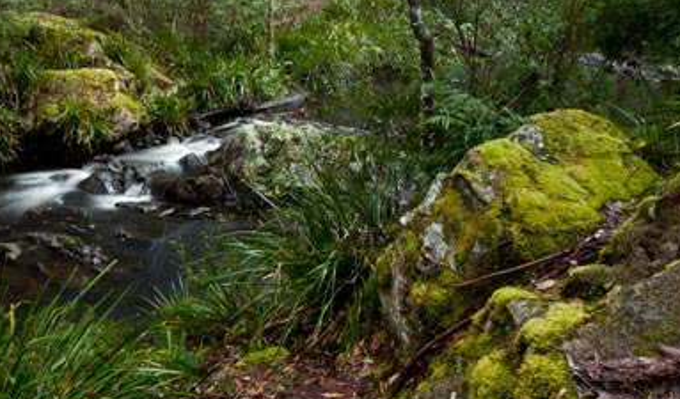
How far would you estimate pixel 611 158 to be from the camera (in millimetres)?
3551

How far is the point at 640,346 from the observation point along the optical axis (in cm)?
190

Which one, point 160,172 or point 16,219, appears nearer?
point 16,219

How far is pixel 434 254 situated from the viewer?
316 cm

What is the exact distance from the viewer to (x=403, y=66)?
19.3 feet

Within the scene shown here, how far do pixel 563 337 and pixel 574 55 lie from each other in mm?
4111

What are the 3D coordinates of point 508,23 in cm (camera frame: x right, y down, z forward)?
(153, -164, 529)

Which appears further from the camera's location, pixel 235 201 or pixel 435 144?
pixel 235 201

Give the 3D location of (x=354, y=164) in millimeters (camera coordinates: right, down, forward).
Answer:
(117, -378, 5751)

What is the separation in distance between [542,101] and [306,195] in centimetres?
228

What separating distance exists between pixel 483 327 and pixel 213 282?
259 cm

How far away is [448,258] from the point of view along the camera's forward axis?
10.1 ft

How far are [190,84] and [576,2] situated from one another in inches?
364

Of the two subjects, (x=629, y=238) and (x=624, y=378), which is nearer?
(x=624, y=378)

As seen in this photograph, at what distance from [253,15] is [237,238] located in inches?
433

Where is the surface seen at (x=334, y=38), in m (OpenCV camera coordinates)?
(-0.19, -3.98, 13.62)

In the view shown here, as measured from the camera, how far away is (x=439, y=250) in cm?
315

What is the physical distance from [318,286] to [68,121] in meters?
7.73

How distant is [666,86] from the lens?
5630 mm

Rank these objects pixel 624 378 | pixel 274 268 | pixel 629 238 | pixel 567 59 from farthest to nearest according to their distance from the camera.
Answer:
pixel 567 59 > pixel 274 268 > pixel 629 238 > pixel 624 378

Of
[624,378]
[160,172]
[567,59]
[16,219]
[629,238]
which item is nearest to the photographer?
[624,378]

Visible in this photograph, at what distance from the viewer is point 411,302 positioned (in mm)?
3091

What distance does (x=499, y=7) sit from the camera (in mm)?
5293
